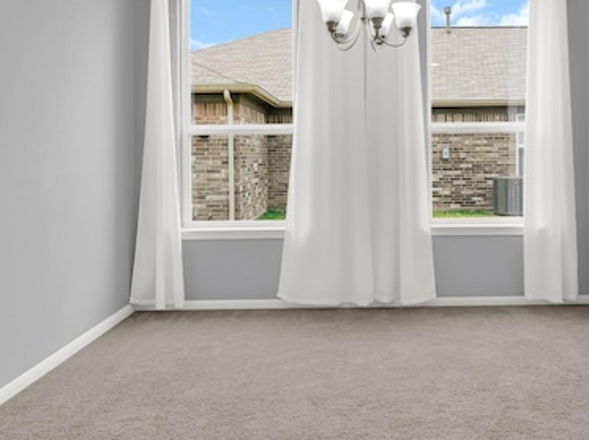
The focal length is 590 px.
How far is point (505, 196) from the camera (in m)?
4.367
